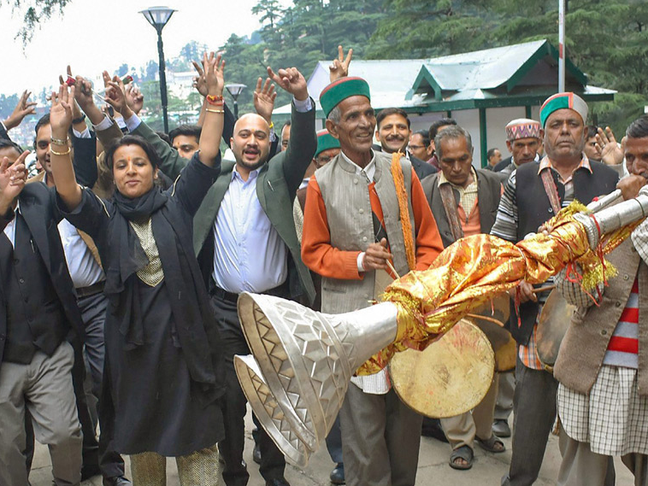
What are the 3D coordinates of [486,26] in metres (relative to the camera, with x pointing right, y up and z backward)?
(6.41, 8.56, -34.65)

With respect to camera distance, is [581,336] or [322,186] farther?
[322,186]

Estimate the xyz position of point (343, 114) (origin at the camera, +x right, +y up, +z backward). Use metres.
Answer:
(0.10, 0.66, -4.53)

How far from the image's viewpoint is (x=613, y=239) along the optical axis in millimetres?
2513

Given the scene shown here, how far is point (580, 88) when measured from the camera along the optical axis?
65.9 feet

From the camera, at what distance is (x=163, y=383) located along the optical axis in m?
4.54

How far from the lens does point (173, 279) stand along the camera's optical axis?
450 cm

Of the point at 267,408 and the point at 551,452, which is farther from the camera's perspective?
the point at 551,452

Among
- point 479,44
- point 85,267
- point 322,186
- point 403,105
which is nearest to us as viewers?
point 322,186

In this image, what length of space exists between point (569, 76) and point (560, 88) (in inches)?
166

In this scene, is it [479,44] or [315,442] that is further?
[479,44]

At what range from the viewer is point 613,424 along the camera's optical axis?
345 cm

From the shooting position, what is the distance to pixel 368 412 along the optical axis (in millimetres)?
4469

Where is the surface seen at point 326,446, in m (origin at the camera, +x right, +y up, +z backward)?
(0.01, -1.41, -5.97)

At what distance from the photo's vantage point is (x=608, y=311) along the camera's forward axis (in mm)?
3539

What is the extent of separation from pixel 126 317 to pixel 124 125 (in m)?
1.88

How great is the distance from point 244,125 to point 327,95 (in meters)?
0.77

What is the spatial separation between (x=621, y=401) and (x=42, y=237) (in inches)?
125

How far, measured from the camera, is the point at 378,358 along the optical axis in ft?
7.72

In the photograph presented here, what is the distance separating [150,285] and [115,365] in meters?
0.49

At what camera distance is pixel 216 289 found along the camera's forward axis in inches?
204

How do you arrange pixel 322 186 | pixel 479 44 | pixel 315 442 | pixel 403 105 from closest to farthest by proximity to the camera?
pixel 315 442 → pixel 322 186 → pixel 403 105 → pixel 479 44

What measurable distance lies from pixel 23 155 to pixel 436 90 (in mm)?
15917
